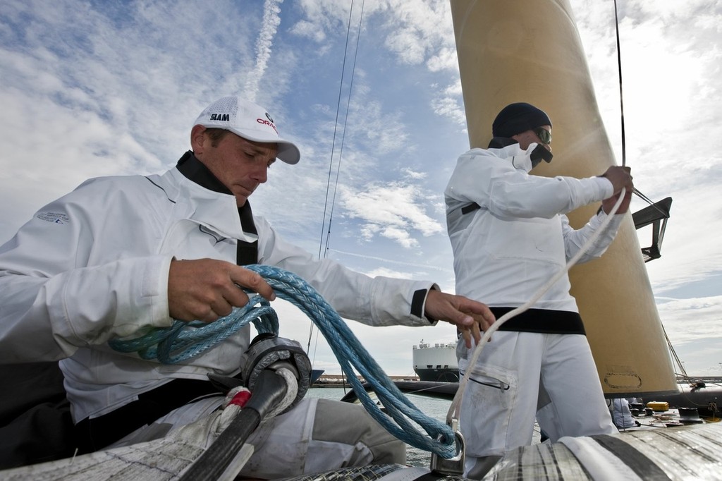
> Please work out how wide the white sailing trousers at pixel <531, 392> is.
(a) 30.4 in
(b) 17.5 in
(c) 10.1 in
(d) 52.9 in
b
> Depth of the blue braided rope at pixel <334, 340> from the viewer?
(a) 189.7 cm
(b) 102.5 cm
b
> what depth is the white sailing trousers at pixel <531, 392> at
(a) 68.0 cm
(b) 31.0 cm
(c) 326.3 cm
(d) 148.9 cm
d
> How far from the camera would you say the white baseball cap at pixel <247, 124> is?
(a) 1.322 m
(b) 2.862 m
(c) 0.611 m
a
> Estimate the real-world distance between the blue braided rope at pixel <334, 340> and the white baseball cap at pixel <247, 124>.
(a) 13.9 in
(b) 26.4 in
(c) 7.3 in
b
